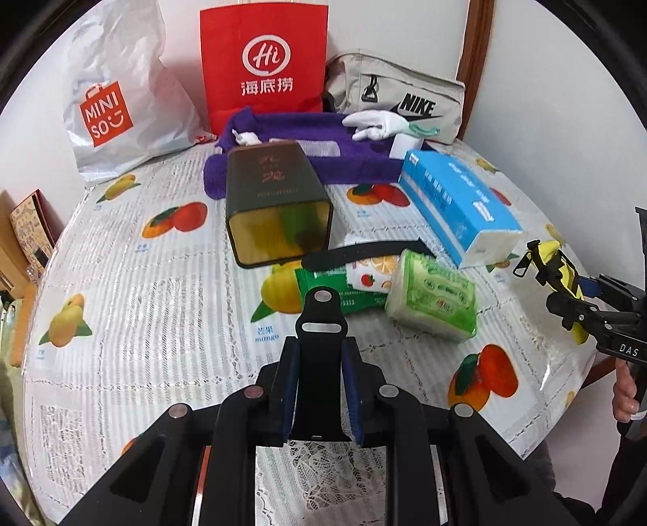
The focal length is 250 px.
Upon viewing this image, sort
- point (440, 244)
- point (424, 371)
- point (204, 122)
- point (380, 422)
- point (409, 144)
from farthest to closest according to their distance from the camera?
point (204, 122), point (409, 144), point (440, 244), point (424, 371), point (380, 422)

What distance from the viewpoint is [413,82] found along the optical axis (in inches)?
14.69

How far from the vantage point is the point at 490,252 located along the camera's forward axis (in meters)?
0.216

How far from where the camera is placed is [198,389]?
144mm

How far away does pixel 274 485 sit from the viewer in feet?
0.366

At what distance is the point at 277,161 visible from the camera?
203 millimetres

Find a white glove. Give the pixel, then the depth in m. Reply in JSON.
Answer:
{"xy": [376, 126], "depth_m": 0.360}

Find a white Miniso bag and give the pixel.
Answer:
[117, 101]

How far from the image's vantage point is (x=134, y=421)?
0.390 ft

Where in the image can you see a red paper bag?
(263,61)

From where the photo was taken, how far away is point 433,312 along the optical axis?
16.0 cm

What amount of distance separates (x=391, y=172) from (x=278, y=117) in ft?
0.794

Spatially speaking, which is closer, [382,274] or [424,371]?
[424,371]

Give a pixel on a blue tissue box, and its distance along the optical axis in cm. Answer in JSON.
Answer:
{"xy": [457, 211], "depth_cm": 21.1}

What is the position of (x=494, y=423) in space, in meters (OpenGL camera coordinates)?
(0.138, -0.112, -0.135)

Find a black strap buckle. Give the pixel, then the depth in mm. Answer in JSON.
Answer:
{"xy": [320, 324], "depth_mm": 131}

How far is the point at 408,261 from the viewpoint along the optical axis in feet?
0.595

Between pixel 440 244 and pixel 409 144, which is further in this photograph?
pixel 409 144

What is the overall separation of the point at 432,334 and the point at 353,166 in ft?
0.702

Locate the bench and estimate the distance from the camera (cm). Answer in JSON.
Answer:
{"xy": [162, 324], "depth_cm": 16.9}

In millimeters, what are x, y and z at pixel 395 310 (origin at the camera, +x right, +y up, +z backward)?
(52, -20, -165)

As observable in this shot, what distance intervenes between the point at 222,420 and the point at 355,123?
0.458 metres

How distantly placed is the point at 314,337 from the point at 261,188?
0.119 meters
